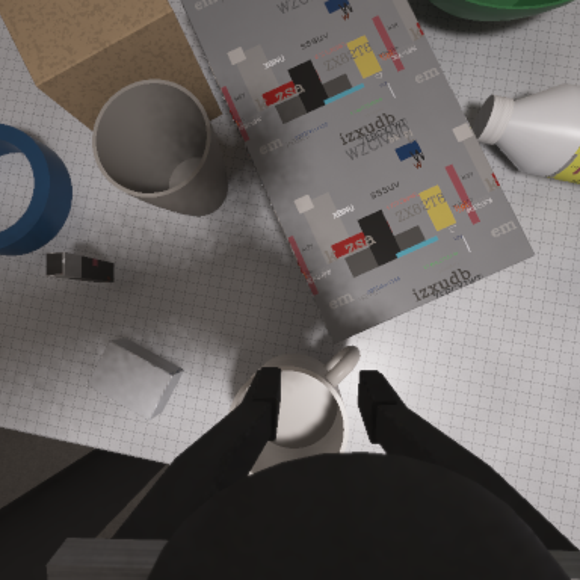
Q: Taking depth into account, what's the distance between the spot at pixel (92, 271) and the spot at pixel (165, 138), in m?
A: 0.111 metres
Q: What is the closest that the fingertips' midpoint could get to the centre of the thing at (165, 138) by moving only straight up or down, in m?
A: 0.165 metres
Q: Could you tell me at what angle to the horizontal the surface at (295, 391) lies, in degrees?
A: 0°
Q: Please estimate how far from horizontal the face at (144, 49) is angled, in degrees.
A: 90°
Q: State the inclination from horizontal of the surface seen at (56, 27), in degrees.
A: 0°
